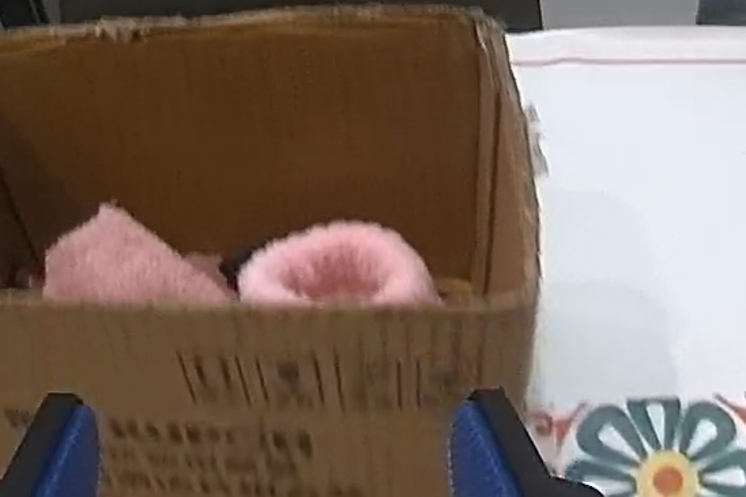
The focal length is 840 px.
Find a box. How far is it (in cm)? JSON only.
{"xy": [233, 134], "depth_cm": 36.0}
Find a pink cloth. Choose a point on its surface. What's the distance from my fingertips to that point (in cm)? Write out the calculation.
Where the fingertips would meet: pixel (280, 422), depth ≈ 12.9 cm
Pink cloth: pixel (331, 263), depth ≈ 34.3 cm
Forward = object depth - fingertip depth = 34.3 - 12.9 = 21.4 cm
Right of the fingertips ≈ 2.2 cm
Down from the fingertips ≈ -0.7 cm
Total distance = sqrt(forward^2 + right^2 + down^2) = sqrt(21.4^2 + 2.2^2 + (-0.7)^2) = 21.5 cm
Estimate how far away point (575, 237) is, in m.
0.418
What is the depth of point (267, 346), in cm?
21.7
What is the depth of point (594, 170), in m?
0.451
